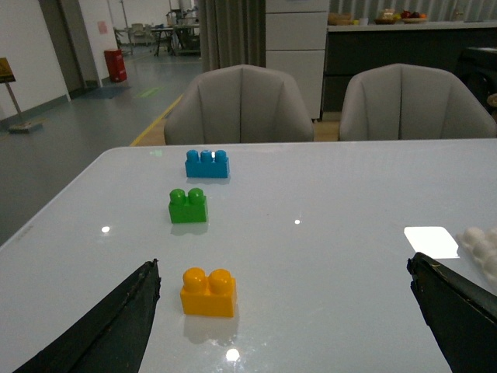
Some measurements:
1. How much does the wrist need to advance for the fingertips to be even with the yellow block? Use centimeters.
18.2 centimeters
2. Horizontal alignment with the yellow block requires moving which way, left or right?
Left
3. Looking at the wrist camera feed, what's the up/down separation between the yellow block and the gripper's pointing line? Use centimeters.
Down: 22.0 centimeters
